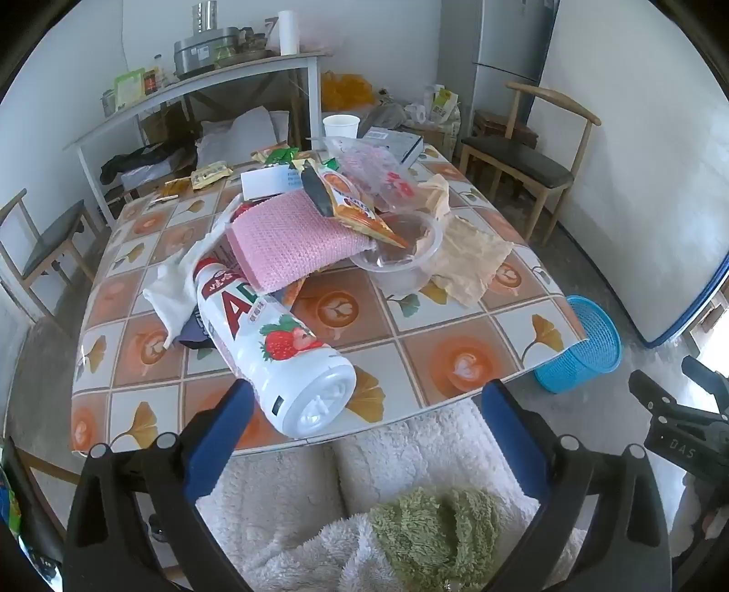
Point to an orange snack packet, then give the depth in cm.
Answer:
(356,205), 21.4 cm

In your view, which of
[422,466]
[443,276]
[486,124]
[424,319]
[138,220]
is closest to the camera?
[422,466]

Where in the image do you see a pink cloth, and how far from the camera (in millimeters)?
(286, 237), 202 millimeters

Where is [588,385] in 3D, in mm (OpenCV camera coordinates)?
(759, 271, 696)

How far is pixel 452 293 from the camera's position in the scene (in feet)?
0.899

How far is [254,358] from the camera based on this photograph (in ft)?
0.513

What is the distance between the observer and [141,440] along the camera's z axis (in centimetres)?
16.3

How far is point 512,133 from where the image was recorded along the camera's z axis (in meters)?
0.947

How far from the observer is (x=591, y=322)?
65.5 centimetres

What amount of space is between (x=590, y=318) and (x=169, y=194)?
45.12 inches

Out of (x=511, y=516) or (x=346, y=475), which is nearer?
(x=511, y=516)

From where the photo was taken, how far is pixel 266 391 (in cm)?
14.7

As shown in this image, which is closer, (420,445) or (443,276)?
(420,445)

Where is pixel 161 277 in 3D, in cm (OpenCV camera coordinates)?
(-22.6, -3.2, 25.0)

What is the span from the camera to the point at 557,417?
63.7 centimetres

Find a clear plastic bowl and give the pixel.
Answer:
(401, 259)

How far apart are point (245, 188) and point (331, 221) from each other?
106 millimetres

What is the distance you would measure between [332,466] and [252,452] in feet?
0.299

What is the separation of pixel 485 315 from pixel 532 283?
0.305 ft

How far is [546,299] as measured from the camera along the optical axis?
0.894 feet

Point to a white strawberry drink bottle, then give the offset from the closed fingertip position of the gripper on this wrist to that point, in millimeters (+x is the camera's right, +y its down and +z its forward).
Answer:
(269,345), offset (-56, -11, 28)
